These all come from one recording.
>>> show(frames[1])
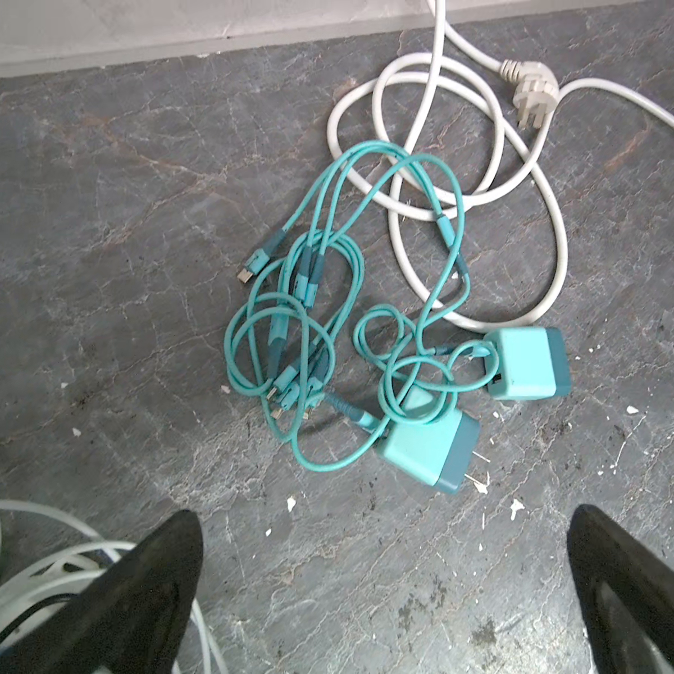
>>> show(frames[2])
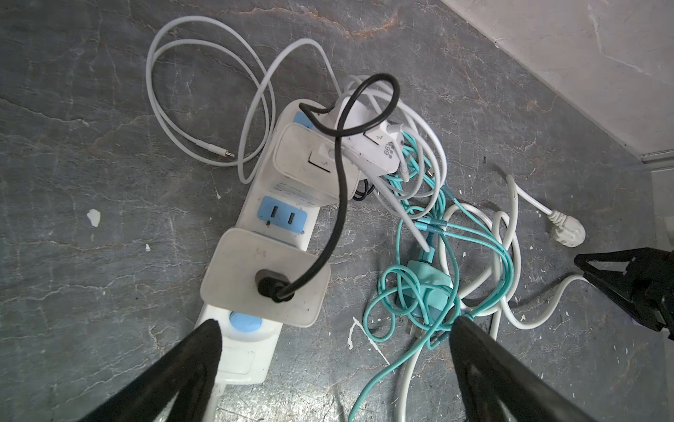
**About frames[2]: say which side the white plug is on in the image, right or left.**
Right

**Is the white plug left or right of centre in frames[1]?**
Right

